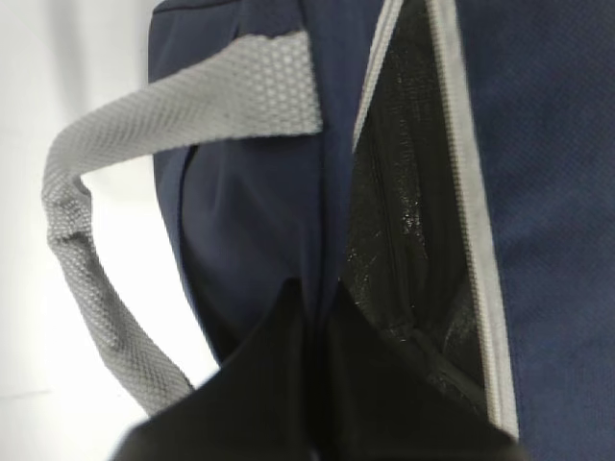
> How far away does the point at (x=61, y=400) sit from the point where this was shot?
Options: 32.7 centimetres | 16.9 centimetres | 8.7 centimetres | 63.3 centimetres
32.7 centimetres
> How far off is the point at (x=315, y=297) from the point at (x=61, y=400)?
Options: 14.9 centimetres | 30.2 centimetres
30.2 centimetres
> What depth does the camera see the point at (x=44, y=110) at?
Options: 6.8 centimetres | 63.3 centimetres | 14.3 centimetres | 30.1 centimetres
30.1 centimetres
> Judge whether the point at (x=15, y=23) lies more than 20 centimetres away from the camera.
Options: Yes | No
Yes
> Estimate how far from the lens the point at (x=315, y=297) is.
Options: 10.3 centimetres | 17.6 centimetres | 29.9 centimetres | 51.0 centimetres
10.3 centimetres
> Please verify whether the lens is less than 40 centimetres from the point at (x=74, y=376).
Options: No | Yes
Yes
